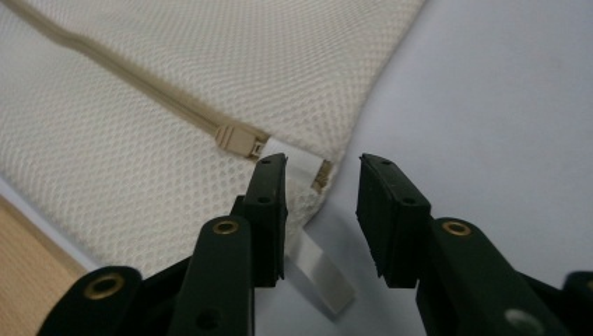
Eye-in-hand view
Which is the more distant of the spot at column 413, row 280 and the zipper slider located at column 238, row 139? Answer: zipper slider located at column 238, row 139
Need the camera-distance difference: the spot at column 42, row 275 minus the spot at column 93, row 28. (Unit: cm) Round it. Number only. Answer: -5
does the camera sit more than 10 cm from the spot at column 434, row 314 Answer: no
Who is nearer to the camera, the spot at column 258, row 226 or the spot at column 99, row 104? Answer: spot at column 258, row 226
